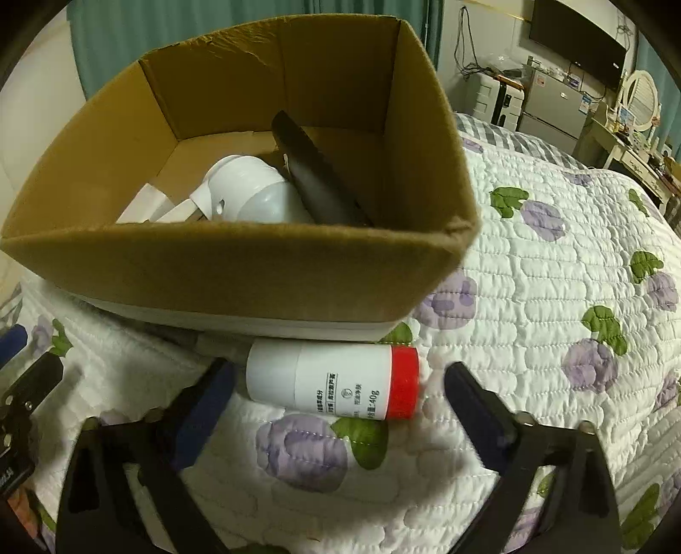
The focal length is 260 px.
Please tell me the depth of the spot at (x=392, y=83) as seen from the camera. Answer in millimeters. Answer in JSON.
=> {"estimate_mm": 146}
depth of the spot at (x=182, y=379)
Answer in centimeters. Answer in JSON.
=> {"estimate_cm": 12.2}
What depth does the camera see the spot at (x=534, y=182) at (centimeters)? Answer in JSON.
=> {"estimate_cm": 17.7}
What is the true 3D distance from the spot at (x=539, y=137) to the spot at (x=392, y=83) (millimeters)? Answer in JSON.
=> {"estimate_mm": 1553}
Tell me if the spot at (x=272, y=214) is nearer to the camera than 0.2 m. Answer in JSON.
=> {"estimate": true}
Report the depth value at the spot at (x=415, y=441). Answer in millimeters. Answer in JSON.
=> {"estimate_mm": 108}
